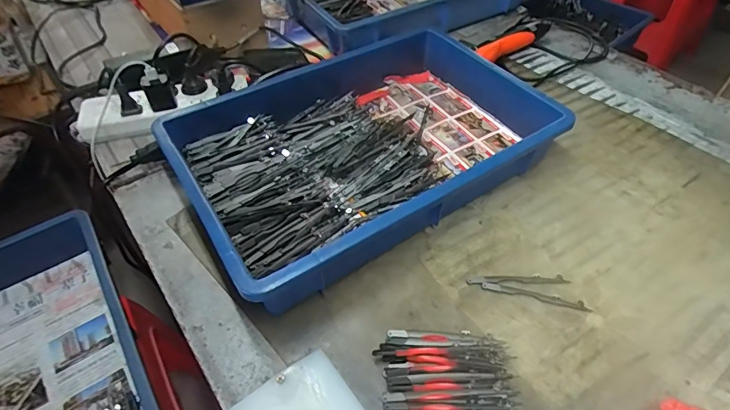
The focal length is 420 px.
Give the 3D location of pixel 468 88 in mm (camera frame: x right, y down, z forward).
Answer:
(157, -176, 627)

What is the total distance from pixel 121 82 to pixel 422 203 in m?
0.428

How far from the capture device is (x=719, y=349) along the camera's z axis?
1.268 ft

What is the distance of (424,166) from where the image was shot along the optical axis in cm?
53.4

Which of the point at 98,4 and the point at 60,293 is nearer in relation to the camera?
the point at 60,293

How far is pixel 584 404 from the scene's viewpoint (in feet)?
1.195

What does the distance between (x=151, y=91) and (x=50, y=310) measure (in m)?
0.341

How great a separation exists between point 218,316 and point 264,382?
0.277 ft

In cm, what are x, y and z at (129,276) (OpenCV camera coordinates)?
(-65.0, 19.8, 121.0)

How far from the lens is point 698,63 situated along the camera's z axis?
1.848 m

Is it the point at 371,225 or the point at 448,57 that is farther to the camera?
the point at 448,57

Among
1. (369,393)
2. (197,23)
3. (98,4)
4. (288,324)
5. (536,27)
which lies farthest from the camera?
(98,4)

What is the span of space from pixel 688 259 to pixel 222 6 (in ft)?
2.369

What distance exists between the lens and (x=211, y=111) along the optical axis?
523mm

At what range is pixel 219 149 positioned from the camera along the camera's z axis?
51.7 cm

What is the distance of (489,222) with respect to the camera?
19.46 inches

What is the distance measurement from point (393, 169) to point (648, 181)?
0.331 metres

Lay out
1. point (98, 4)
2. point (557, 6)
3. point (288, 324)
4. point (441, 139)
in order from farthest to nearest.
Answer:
1. point (557, 6)
2. point (98, 4)
3. point (441, 139)
4. point (288, 324)

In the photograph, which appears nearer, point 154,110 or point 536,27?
point 154,110

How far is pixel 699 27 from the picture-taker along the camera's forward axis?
1.753 m

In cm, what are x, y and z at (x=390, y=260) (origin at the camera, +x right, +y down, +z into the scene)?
(2.8, 6.0, 45.9)

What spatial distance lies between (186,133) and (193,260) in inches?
6.38

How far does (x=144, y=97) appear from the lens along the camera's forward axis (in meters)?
0.613
